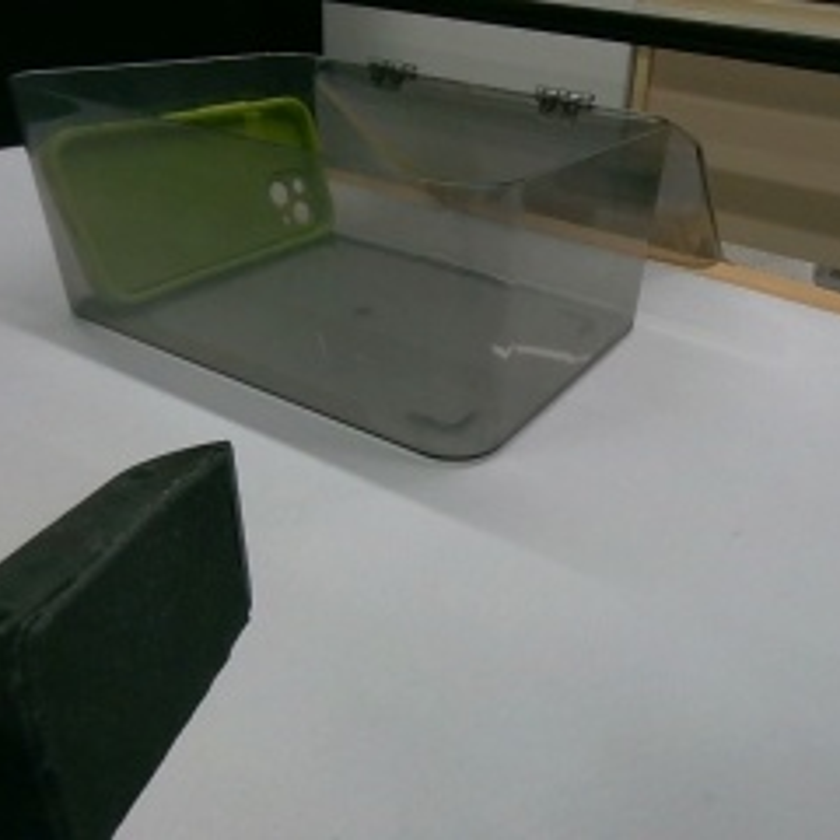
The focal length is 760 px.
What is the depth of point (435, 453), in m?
0.269
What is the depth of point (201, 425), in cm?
27.8
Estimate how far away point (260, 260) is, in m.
0.267
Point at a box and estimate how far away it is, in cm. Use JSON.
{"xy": [351, 229], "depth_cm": 24.1}
